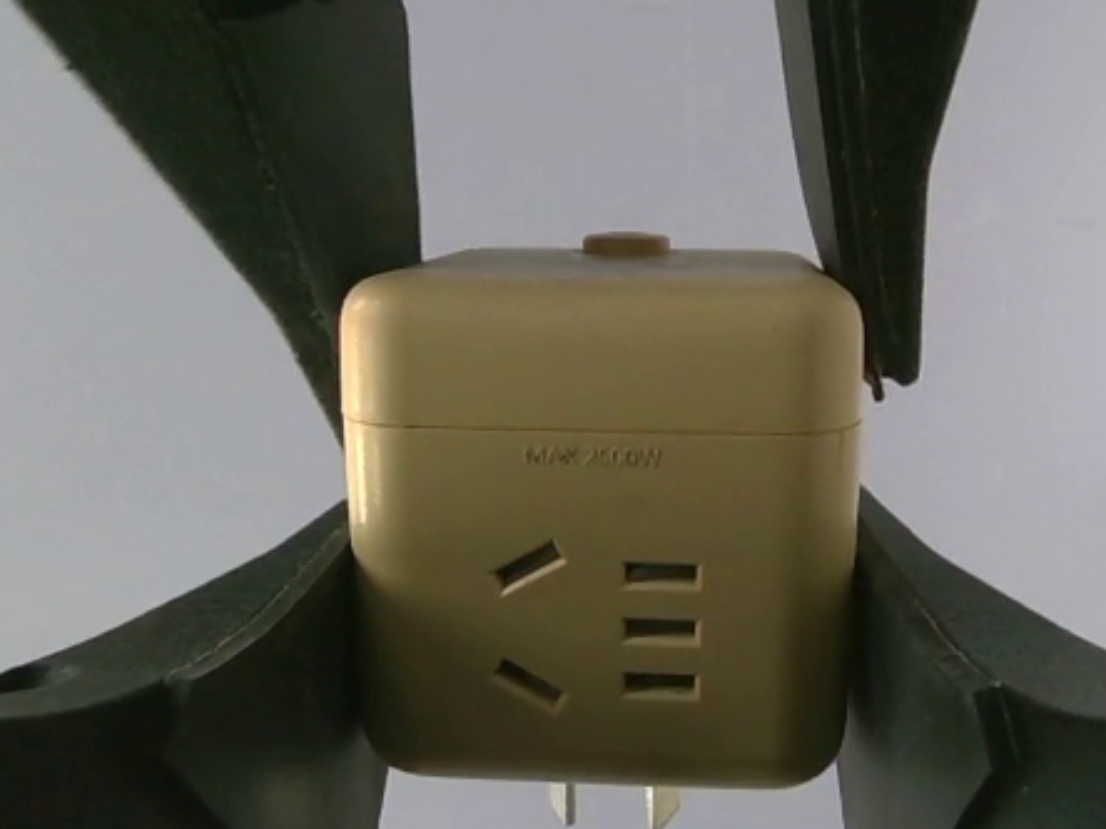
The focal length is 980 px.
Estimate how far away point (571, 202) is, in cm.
61.0
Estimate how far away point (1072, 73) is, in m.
0.593
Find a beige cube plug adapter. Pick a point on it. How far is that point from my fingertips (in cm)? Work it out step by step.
Where the fingertips would meet: pixel (616, 494), depth ≈ 14.9 cm
Beige cube plug adapter: pixel (599, 434), depth ≈ 10.1 cm
Forward = object depth - fingertip depth = 10.1 - 14.9 = -4.8 cm
Right of the fingertips ≈ 0.0 cm
Down from the fingertips ≈ -1.2 cm
Straight-line distance = √(forward² + right² + down²) = √((-4.8)² + 0.0² + (-1.2)²) = 4.9 cm
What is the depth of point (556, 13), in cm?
59.5
